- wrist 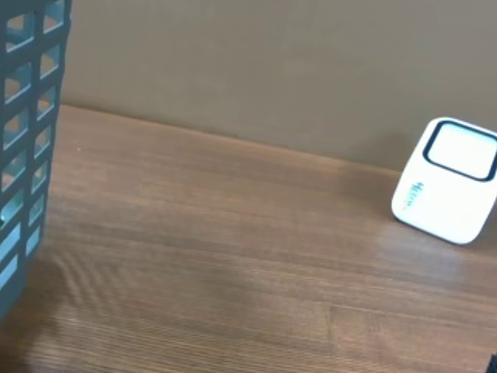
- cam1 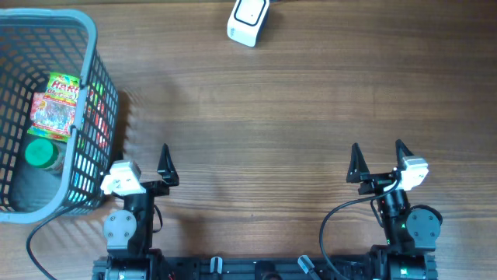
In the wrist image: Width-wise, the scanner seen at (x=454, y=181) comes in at 9.0 cm.
